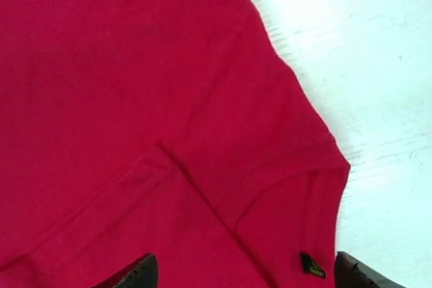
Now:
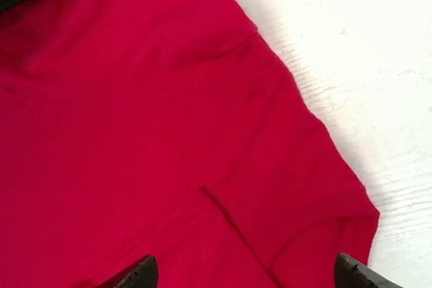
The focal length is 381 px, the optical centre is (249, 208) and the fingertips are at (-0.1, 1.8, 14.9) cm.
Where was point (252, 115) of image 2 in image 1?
[214, 59]
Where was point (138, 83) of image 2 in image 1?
[79, 20]
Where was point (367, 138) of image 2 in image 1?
[337, 87]
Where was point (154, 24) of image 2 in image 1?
out of view
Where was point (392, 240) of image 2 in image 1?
[361, 195]
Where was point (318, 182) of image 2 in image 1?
[287, 134]
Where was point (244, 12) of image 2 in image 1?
out of view
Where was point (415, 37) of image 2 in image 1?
out of view
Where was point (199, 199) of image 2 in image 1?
[154, 156]
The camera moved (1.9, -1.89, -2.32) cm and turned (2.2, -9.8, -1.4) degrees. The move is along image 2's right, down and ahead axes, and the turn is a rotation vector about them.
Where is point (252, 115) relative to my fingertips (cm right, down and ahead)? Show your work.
Same point in image 1: (214, 59)
Lens distortion: small
Without the rotation = (214, 59) rotated by (-2.2, 9.8, 1.4) degrees = (283, 76)
Parallax in y = 76 − 115 = -39 px
Pixels from centre = 76 − 208 = -132 px
Depth = (focal length × move down − pixels from centre × move ahead) ÷ parallax = (381 × (-1.89) − (-132) × (-2.32)) ÷ (-39) = (-720.09 − 306.24) ÷ (-39) = -1026.33 ÷ (-39) = 26.3 cm
Right of the camera = (x − centre x) × depth ÷ focal length = (252 − 249) × 26.3 ÷ 381 = 0.2 cm
Down from the camera = (y − centre y) × depth ÷ focal length = (115 − 208) × 26.3 ÷ 381 = -6.4 cm
From the fingertips = (right, down, depth) − fingertips = (0.2, -6.4, 26.3) − (-0.1, 1.8, 14.9) = (0.3, -8.2, 11.4) cm
Between the fingers? no
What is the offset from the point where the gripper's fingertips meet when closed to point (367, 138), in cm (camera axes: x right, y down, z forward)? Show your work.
Same point in image 1: (337, 87)
Lens distortion: small
Without the rotation = (337, 87) rotated by (-2.2, 9.8, 1.4) degrees = (411, 100)
Parallax in x = 411 − 367 = 44 px
Pixels from centre = 411 − 249 = 162 px
Depth = (focal length × move right − pixels from centre × move ahead) ÷ parallax = (381 × 1.9 − 162 × (-2.32)) ÷ 44 = (723.9 − (-375.84)) ÷ 44 = 1099.74 ÷ 44 = 25.0 cm
Right of the camera = (x − centre x) × depth ÷ focal length = (367 − 249) × 25.0 ÷ 381 = 7.7 cm
Down from the camera = (y − centre y) × depth ÷ focal length = (138 − 208) × 25.0 ÷ 381 = -4.6 cm
From the fingertips = (right, down, depth) − fingertips = (7.7, -4.6, 25.0) − (-0.1, 1.8, 14.9) = (7.8, -6.4, 10.1) cm
Between the fingers? no
